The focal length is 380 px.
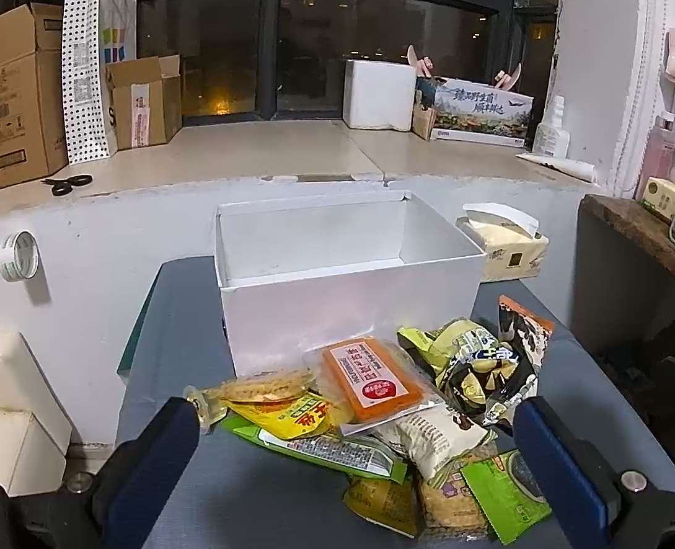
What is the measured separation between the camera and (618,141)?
0.633 m

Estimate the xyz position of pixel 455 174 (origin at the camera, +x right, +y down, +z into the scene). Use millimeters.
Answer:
(207, -179, 636)

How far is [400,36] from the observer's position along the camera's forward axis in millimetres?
951

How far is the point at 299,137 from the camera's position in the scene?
0.802m

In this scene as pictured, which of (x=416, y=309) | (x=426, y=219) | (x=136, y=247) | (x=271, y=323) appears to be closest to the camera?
(x=271, y=323)

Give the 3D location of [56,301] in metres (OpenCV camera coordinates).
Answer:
(-0.534, 0.044, 0.578)

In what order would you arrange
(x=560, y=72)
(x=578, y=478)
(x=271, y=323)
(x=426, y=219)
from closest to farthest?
1. (x=578, y=478)
2. (x=271, y=323)
3. (x=426, y=219)
4. (x=560, y=72)

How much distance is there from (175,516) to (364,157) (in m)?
0.623

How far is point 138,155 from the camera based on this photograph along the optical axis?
69.7 centimetres

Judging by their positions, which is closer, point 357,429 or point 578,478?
point 578,478

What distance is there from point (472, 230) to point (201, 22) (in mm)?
901

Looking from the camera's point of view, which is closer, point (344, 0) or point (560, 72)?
point (560, 72)

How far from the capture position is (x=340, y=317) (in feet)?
1.232

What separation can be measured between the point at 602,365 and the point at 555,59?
0.923m

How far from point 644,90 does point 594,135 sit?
179 millimetres

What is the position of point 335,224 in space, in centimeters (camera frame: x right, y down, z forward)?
(-0.3, -7.1, 54.5)

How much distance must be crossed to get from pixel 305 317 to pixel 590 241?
74.9cm

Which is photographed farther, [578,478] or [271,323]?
[271,323]

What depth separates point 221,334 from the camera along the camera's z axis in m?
0.444

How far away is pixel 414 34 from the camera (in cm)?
95.2

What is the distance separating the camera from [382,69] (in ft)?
2.708

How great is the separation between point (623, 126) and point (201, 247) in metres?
0.884

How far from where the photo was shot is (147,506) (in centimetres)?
7.1
